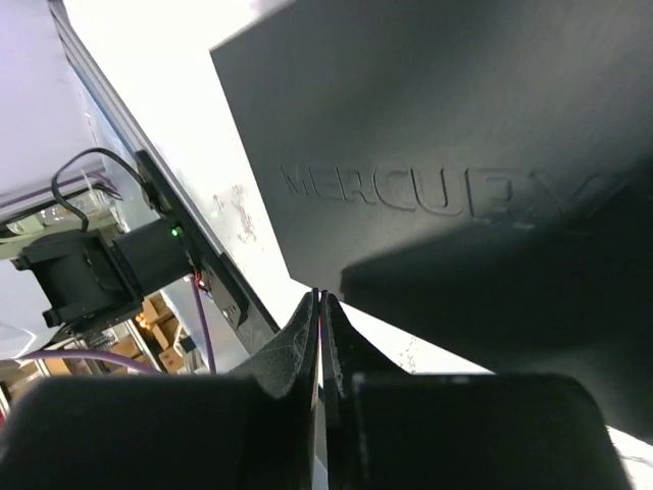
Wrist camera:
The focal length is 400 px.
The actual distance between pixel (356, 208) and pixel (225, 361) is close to 53.9 centimetres.
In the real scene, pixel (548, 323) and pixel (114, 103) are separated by 45.5 centimetres, point to point.
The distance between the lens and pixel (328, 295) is 13.8 centimetres.
